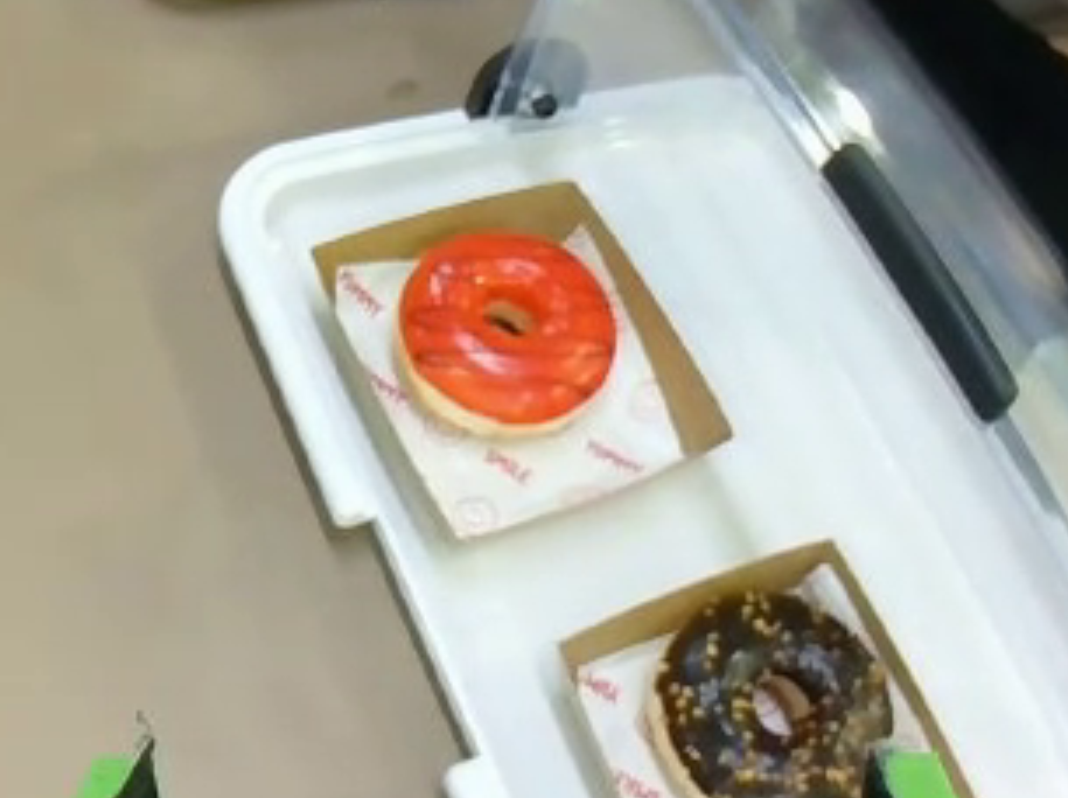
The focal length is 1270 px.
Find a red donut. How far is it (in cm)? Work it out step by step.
Location: (502, 316)
Edges: (400, 334), (614, 334)
Span in the image = 614 - 400 = 214 px
Real span ≈ 8.7 cm
Distance from the camera = focal length × real span / span in the image = 1270 × 8.7 / 214 = 51.6 cm
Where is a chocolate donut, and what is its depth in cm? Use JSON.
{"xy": [768, 708], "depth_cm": 44.8}
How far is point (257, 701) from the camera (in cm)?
44.8
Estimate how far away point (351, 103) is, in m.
0.597
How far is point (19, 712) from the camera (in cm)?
42.7
